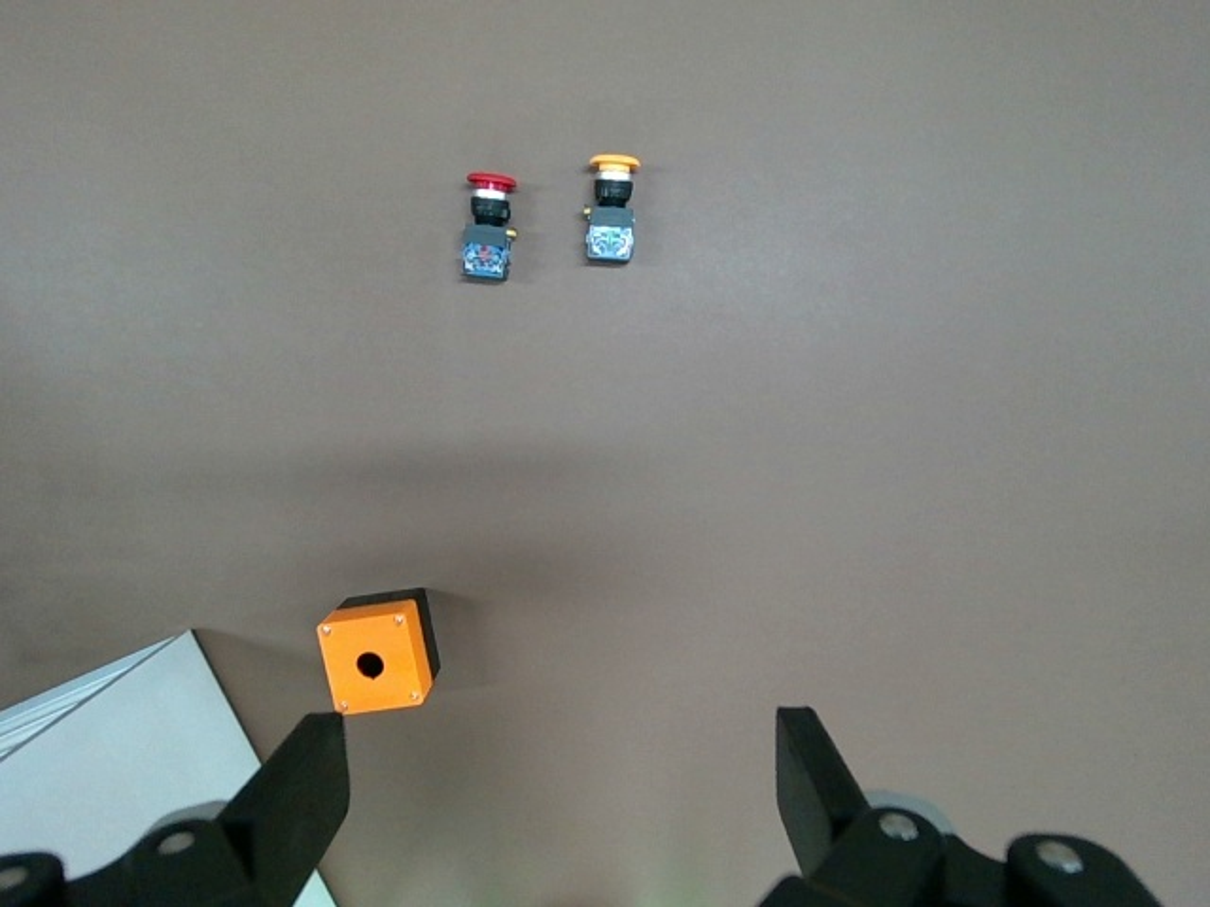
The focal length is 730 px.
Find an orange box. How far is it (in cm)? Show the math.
Position in the image: (375, 641)
Edges: (324, 661), (434, 643)
Apparent span = √((434 − 324)² + (661 − 643)²) = 111 px
True span ≈ 8.6 cm
Distance = focal length × true span ÷ apparent span = 730 × 8.6 ÷ 111 = 56.6 cm
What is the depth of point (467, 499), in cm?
62.0
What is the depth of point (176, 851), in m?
0.10
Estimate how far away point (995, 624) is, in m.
0.64
